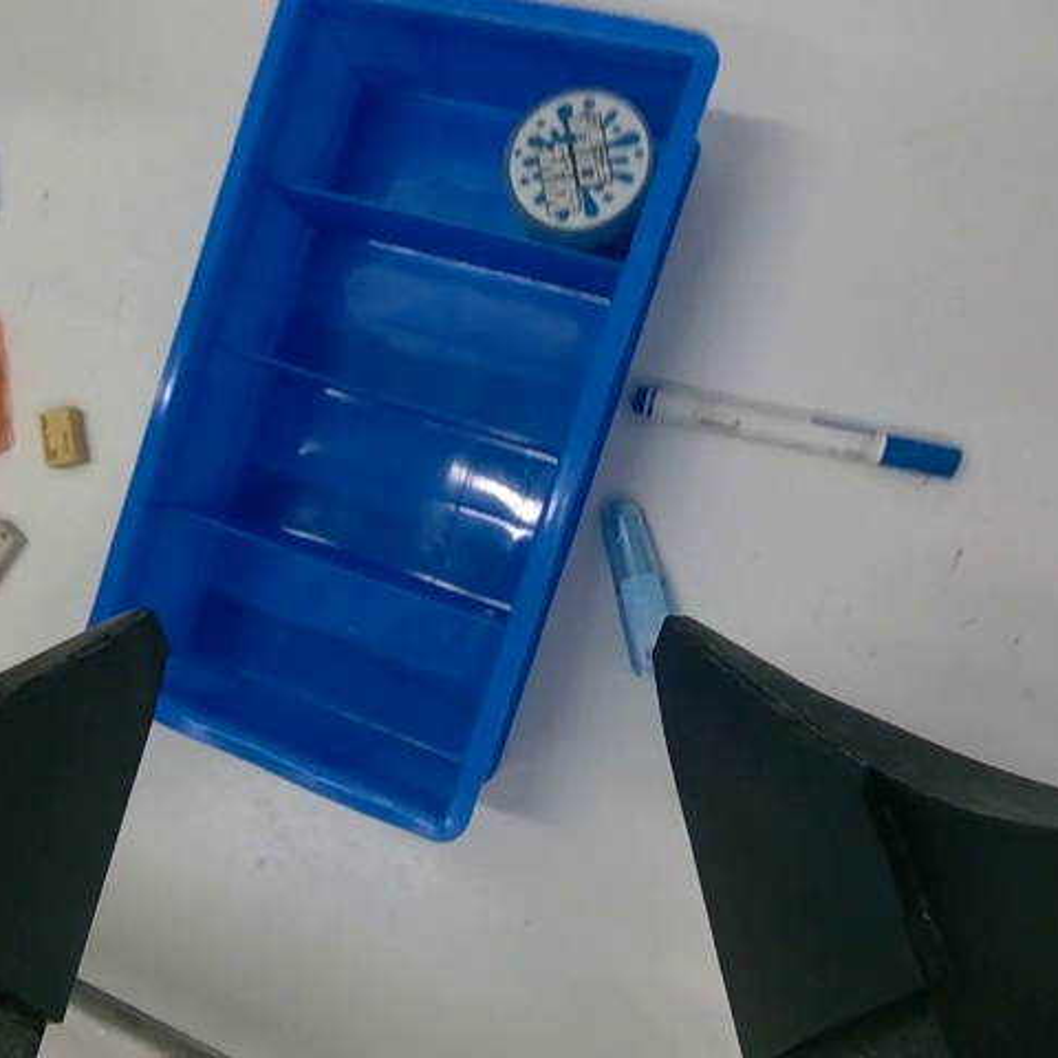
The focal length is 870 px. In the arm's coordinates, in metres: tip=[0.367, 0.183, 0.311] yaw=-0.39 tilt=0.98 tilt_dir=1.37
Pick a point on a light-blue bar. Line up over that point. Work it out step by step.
Light-blue bar: at (635, 578)
Spot straight below the gripper: (591, 607)
Offset right in the image ≈ 0.023 m
Offset up in the image ≈ 0.014 m
Image right, in the arm's axes = (cos(yaw), sin(yaw)) = (cos(-0.39), sin(-0.39)) = (0.925, -0.380)
Image up, in the arm's axes = (-sin(yaw), cos(yaw)) = (0.380, 0.925)
Move = offset right * image right + offset up * image up = 0.023 * (0.925, -0.380) + 0.014 * (0.380, 0.925) = (0.027, 0.004) m
Target = tip + move = (0.367, 0.183) + (0.027, 0.004) = (0.394, 0.187) m
Length of the move = sqrt(0.027^2 + 0.004^2) = 0.027 m
Lined up before moving (within 0.02 m)? 0.027 >= 0.02, so no
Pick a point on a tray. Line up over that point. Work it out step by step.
Tray: at (375, 441)
Spot straight below the gripper: (591, 607)
Offset right in the image ≈ -0.110 m
Offset up in the image ≈ 0.086 m
Image right, in the arm's axes = (cos(yaw), sin(yaw)) = (cos(-0.39), sin(-0.39)) = (0.925, -0.380)
Image up, in the arm's axes = (-sin(yaw), cos(yaw)) = (0.380, 0.925)
Move = offset right * image right + offset up * image up = -0.110 * (0.925, -0.380) + 0.086 * (0.380, 0.925) = (-0.069, 0.121) m
Target = tip + move = (0.367, 0.183) + (-0.069, 0.121) = (0.298, 0.304) m
Length of the move = sqrt((-0.069)^2 + 0.121^2) = 0.139 m
Lined up before moving (within 0.02 m)? 0.139 >= 0.02, so no
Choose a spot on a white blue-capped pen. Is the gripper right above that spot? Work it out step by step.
White blue-capped pen: at (796, 428)
Spot straight below the gripper: (591, 607)
Offset right in the image ≈ 0.097 m
Offset up in the image ≈ 0.083 m
Image right, in the arm's axes = (cos(yaw), sin(yaw)) = (cos(-0.39), sin(-0.39)) = (0.925, -0.380)
Image up, in the arm's axes = (-sin(yaw), cos(yaw)) = (0.380, 0.925)
Move = offset right * image right + offset up * image up = 0.097 * (0.925, -0.380) + 0.083 * (0.380, 0.925) = (0.121, 0.040) m
Target = tip + move = (0.367, 0.183) + (0.121, 0.040) = (0.488, 0.223) m
Length of the move = sqrt(0.121^2 + 0.040^2) = 0.127 m
Lined up (within 0.02 m)? 0.127 >= 0.02, so no
